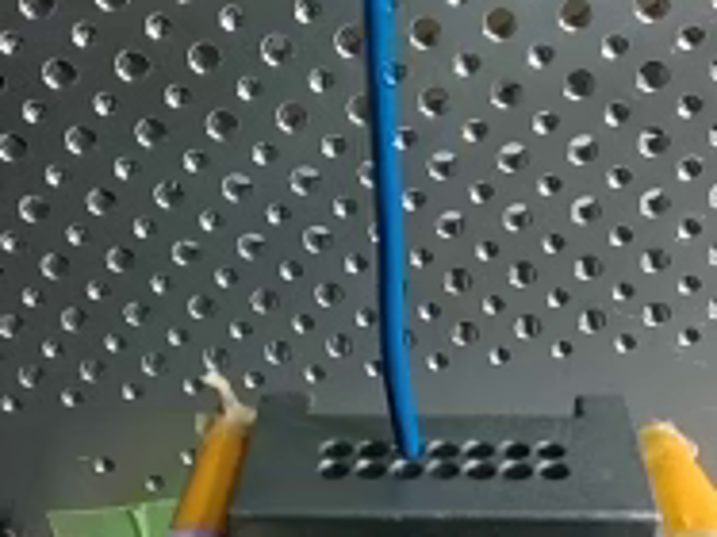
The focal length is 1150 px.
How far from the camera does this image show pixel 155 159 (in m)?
0.334

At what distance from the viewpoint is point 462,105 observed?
32.0 centimetres

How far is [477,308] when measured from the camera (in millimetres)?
357

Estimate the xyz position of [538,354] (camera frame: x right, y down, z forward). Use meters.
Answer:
(0.058, 0.028, 0.365)

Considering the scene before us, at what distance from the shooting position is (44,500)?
0.410 metres

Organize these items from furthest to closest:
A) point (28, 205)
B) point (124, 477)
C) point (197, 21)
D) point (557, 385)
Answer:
point (124, 477) > point (557, 385) > point (28, 205) > point (197, 21)

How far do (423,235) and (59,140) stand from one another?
107mm

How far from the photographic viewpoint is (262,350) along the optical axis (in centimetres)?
37.0

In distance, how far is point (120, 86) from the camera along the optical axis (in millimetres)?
322

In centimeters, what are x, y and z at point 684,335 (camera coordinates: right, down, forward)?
(10.4, 2.1, 36.1)

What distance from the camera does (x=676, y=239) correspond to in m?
0.340

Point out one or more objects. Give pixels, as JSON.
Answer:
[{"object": "blue cable", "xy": [381, 140]}, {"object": "connector", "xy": [446, 492]}]

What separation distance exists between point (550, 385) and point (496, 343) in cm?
2.5

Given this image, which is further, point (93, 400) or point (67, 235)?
point (93, 400)

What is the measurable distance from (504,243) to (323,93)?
0.071 meters

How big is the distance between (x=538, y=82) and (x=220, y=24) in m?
0.087

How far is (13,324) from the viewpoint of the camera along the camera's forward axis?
0.371m

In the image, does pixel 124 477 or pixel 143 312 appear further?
pixel 124 477
